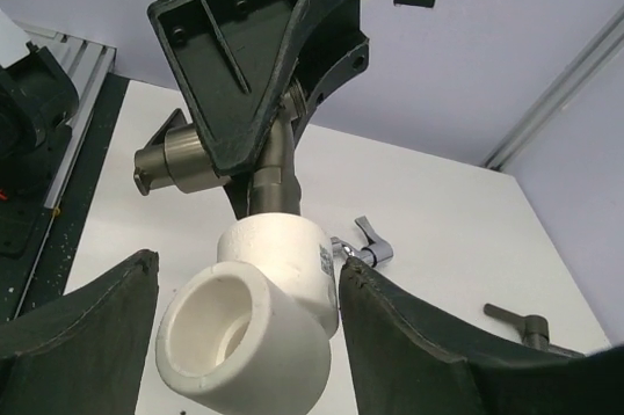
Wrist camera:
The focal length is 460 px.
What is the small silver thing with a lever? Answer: A metal clamp handle
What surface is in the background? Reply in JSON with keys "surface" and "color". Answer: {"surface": "tabletop", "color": "white"}
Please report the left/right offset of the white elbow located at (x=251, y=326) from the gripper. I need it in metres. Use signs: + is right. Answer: 0.002
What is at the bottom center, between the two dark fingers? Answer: It is a white plastic pipe elbow fitting.
